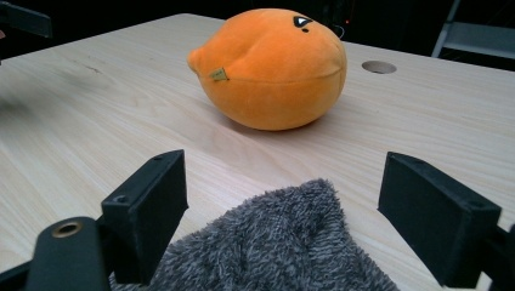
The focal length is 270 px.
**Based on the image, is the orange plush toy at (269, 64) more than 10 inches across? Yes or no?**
No

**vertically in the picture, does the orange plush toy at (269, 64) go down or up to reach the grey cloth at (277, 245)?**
Down

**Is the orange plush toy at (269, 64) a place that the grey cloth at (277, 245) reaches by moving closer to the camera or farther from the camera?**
Farther

